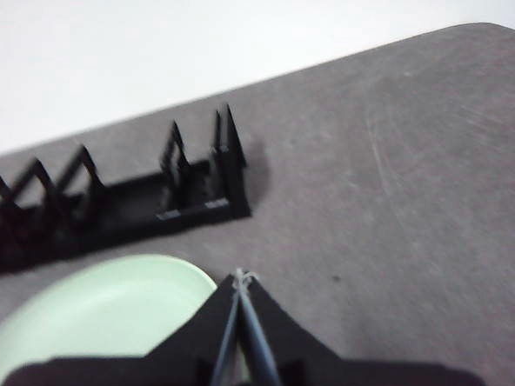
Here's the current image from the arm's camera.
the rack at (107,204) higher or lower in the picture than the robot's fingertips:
higher
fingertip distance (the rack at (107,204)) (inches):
15.4
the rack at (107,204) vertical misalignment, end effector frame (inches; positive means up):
-3.8
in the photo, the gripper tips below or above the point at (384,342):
above
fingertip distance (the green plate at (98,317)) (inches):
9.8
